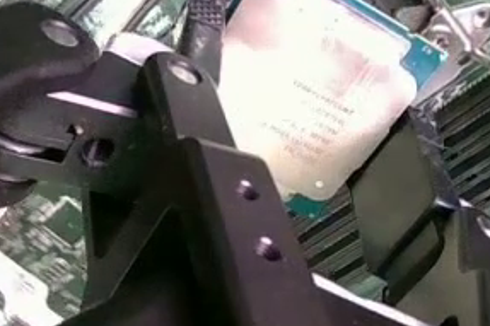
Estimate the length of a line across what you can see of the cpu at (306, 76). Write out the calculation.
Actual span ≈ 4.5 cm
Edges: (225, 7), (381, 140)
Apparent span = √((381 - 225)² + (140 - 7)²) = 205 px
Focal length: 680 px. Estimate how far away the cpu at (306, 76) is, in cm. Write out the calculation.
Distance from the camera = focal length × actual span / apparent span = 680 × 4.5 / 205 = 14.9 cm
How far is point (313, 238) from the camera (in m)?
0.219
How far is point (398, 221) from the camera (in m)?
0.133
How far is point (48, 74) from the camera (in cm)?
9.6
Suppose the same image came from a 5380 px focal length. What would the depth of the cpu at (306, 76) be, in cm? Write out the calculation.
Distance from the camera = focal length × actual span / apparent span = 5380 × 4.5 / 205 = 118.1 cm
